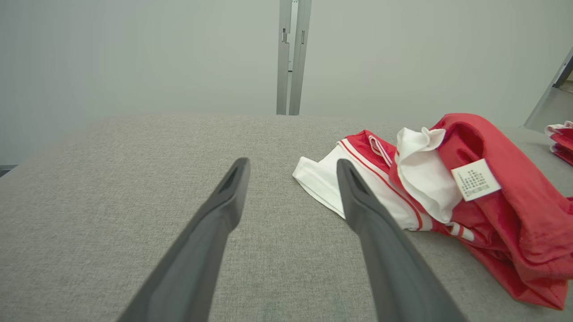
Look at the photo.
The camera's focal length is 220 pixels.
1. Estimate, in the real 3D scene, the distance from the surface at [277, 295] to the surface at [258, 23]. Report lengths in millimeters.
641 millimeters
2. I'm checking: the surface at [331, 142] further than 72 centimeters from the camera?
No
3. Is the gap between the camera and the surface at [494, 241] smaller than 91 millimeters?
No
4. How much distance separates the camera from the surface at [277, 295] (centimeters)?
16.6 centimeters
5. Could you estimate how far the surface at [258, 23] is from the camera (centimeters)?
59.9 centimeters
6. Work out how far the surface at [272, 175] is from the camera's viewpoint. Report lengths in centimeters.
27.5 centimeters
